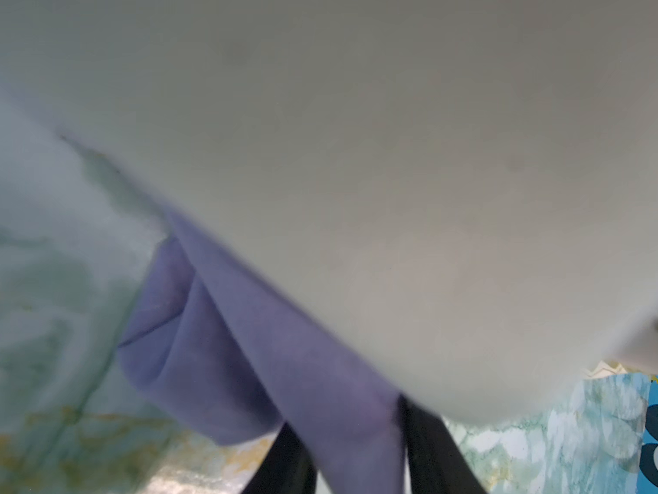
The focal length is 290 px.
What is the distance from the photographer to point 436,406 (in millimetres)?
73

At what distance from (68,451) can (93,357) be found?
0.022 metres

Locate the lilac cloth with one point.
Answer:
(243, 346)

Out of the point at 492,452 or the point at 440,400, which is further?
the point at 492,452

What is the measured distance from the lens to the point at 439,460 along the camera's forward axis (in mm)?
63

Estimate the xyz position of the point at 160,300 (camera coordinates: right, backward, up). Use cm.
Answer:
(-4.7, -8.9, -1.4)

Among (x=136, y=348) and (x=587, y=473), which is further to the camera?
(x=587, y=473)

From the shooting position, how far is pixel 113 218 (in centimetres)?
8.6

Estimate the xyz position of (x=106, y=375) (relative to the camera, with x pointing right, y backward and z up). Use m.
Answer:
(-0.060, -0.089, -0.032)

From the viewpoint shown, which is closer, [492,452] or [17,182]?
[17,182]

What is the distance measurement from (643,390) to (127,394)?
907mm

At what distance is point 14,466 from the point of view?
81 millimetres

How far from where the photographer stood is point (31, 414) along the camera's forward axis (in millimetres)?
82

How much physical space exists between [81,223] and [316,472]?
8.5 cm

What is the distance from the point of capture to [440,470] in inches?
2.41

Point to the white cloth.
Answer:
[423, 189]

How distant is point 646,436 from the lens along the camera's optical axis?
0.604 m

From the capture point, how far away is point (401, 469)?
74 mm
